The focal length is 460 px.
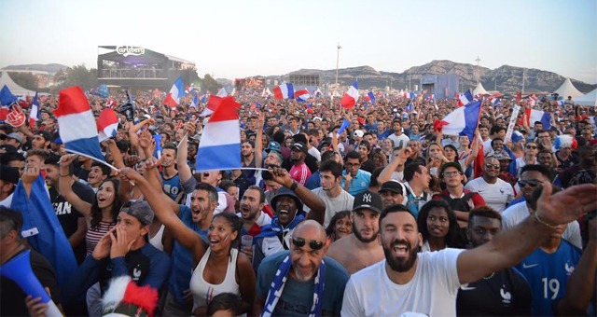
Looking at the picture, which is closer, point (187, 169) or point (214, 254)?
point (214, 254)

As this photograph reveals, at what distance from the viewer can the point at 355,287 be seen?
2.65 m

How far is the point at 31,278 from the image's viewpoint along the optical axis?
9.12ft

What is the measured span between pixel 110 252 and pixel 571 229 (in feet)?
11.2

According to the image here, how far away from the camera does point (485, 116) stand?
595 inches

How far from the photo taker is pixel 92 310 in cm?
323

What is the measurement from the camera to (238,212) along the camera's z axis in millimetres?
5430

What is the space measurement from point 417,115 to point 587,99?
505 inches

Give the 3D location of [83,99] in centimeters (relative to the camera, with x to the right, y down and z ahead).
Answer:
(-216, -60, 467)

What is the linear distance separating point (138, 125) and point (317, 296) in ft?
16.1

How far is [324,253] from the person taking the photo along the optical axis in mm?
3127

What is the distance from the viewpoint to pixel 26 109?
1708 cm

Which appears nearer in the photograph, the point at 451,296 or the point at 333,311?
the point at 451,296

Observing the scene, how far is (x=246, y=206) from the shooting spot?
4547 mm

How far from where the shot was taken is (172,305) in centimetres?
366

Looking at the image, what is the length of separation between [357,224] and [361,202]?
1.78ft

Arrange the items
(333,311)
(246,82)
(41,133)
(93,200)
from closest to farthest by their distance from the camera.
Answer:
(333,311) → (93,200) → (41,133) → (246,82)

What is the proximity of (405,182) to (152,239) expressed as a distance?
327 cm

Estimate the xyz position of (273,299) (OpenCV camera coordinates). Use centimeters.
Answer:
(-16, 90, 297)

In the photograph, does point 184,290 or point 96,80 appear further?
point 96,80

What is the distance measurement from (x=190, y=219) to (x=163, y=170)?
235cm

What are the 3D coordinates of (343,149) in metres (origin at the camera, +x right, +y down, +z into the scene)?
(0.99, -0.19, 10.13)

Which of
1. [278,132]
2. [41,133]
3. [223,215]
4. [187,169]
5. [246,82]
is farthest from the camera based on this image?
[246,82]
